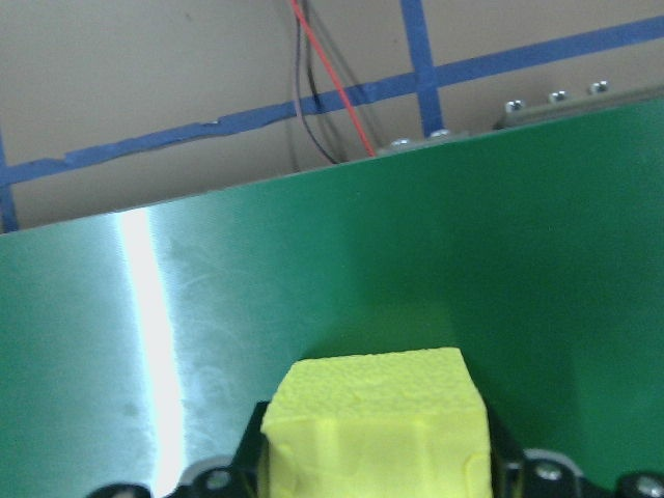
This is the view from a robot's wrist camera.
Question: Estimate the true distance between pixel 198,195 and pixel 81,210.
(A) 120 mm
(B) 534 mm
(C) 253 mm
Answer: (A) 120 mm

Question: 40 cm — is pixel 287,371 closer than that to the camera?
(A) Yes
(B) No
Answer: (A) Yes

